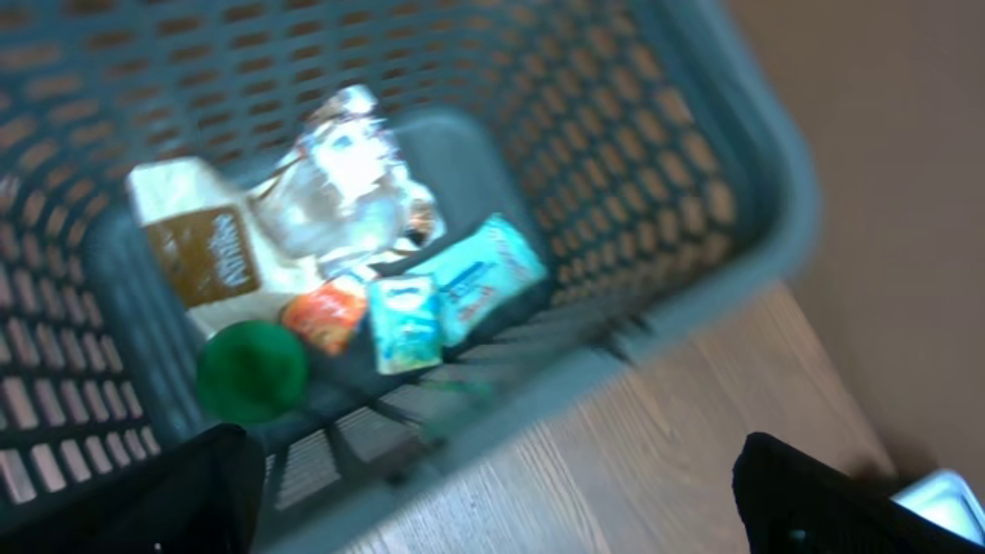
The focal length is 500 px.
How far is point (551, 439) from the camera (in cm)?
48.5
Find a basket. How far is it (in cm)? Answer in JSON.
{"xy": [590, 122], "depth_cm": 37.8}
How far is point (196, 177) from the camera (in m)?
0.37
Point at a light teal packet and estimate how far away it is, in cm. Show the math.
Pixel: (487, 268)
Edge pixels: (455, 245), (495, 307)
Span in pixels = sqrt((495 - 455)^2 + (307 - 245)^2) = 74 px
Physical span: about 6.5 cm
Depth = focal length * physical span / span in pixels = 500 * 6.5 / 74 = 43.9 cm
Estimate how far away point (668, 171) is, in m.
0.34
